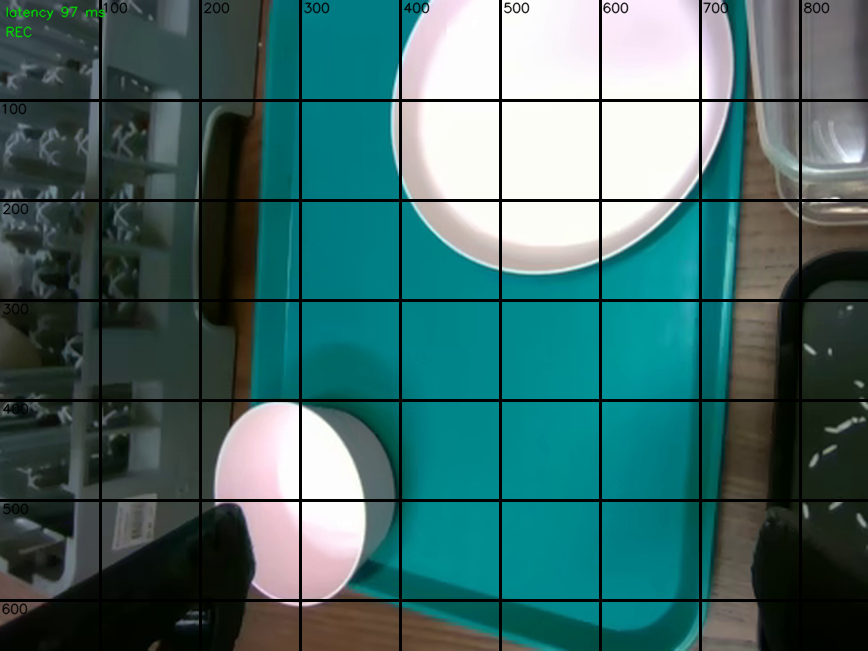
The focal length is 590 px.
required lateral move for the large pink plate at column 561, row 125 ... right
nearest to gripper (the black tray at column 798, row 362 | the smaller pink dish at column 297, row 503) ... black tray
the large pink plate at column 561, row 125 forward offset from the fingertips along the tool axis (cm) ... 26
